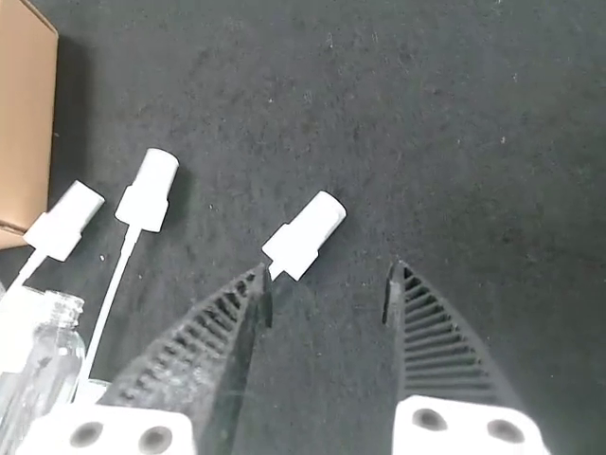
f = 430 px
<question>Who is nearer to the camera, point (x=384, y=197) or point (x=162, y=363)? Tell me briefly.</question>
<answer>Point (x=162, y=363) is in front.</answer>
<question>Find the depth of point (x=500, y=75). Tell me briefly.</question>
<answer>Depth: 23.0 centimeters.</answer>
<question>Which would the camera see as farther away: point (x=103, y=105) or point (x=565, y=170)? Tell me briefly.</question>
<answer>Point (x=103, y=105) is farther.</answer>
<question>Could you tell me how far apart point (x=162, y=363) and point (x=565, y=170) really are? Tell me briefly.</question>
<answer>That's roughly 20.5 centimeters.</answer>
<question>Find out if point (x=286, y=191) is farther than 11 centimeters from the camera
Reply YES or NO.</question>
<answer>YES</answer>
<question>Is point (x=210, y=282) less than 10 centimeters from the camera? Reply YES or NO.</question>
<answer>NO</answer>
